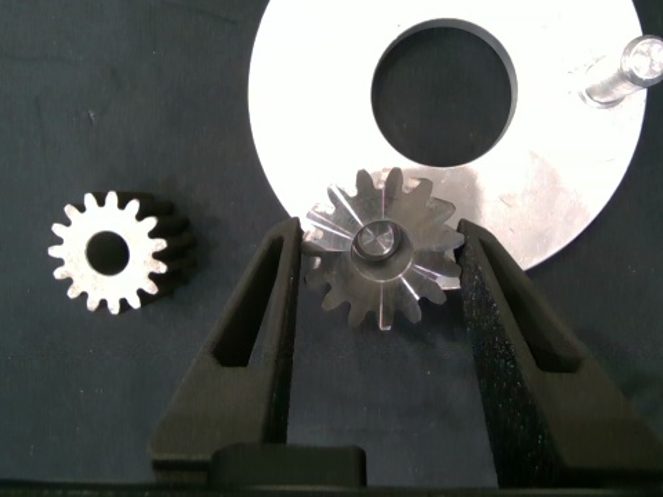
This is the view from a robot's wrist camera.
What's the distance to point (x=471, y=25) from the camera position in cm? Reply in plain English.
Close to 15.2 cm.
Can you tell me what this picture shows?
Two black gripper fingers are around a shiny metal gear near a round silver plate with a hole in its middle, while another gear sits off to the left.
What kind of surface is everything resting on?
The things are on a dark, plain, flat surface.
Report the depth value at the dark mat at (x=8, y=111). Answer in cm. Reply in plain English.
The camera is 17.3 cm from the dark mat at (x=8, y=111).
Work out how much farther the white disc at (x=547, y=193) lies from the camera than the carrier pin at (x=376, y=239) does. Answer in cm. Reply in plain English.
3.6 cm, approximately.
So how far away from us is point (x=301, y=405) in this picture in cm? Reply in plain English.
Somewhere near 17.9 cm.
